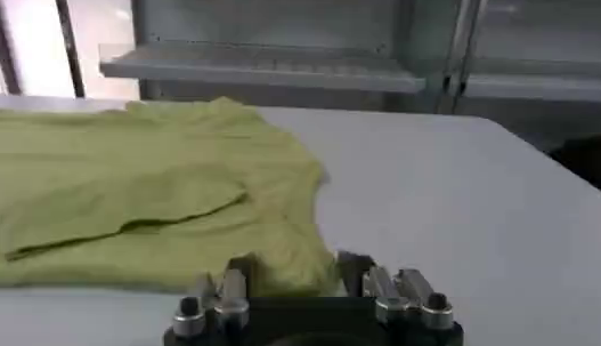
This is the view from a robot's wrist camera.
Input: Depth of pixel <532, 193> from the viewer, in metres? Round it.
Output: 0.35 m.
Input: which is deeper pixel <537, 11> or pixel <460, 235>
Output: Pixel <537, 11>.
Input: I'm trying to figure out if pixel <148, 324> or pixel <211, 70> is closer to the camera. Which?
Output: Pixel <148, 324>.
